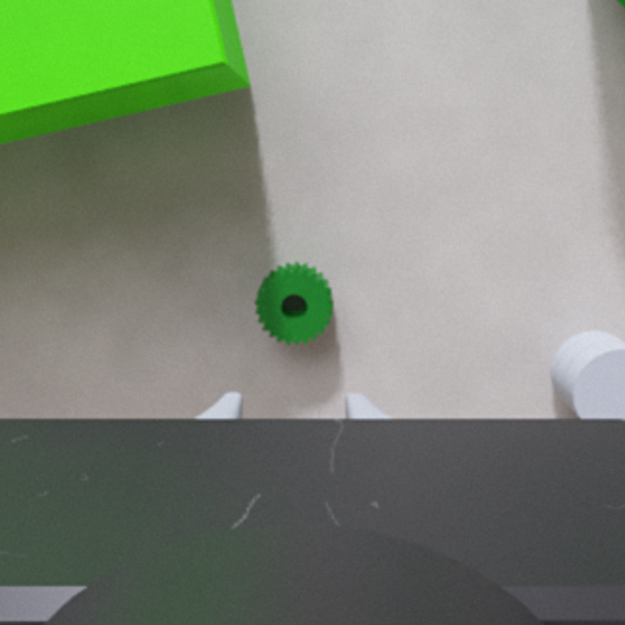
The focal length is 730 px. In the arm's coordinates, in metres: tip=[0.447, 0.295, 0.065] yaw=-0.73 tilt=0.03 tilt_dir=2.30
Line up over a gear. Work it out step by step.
Gear: pixel (288, 317)
Spot straight below the gripper: (299, 341)
Offset right in the image ≈ -0.004 m
Offset up in the image ≈ 0.012 m
Image right, in the arm's axes = (cos(yaw), sin(yaw)) = (cos(-0.73), sin(-0.73)) = (0.745, -0.667)
Image up, in the arm's axes = (-sin(yaw), cos(yaw)) = (0.667, 0.745)
Move = offset right × image right + offset up × image up = -0.004 × (0.745, -0.667) + 0.012 × (0.667, 0.745) = (0.005, 0.012) m
Target = tip + move = (0.447, 0.295) + (0.005, 0.012) = (0.452, 0.307) m
Length of the move = √(0.005² + 0.012²) = 0.013 m
Lined up already (within 0.02 m)? 0.013 < 0.02, so yes
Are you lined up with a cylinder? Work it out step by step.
Cylinder: pixel (606, 379)
Spot straight below the gripper: (299, 341)
Offset right in the image ≈ 0.091 m
Offset up in the image ≈ -0.004 m
Image right, in the arm's axes = (cos(yaw), sin(yaw)) = (cos(-0.73), sin(-0.73)) = (0.745, -0.667)
Image up, in the arm's axes = (-sin(yaw), cos(yaw)) = (0.667, 0.745)
Move = offset right × image right + offset up × image up = 0.091 × (0.745, -0.667) + (-0.004) × (0.667, 0.745) = (0.065, -0.064) m
Target = tip + move = (0.447, 0.295) + (0.065, -0.064) = (0.512, 0.231) m
Length of the move = √(0.065² + (-0.064)²) = 0.091 m
Lined up (within 0.02 m)? 0.091 ≥ 0.02, so no
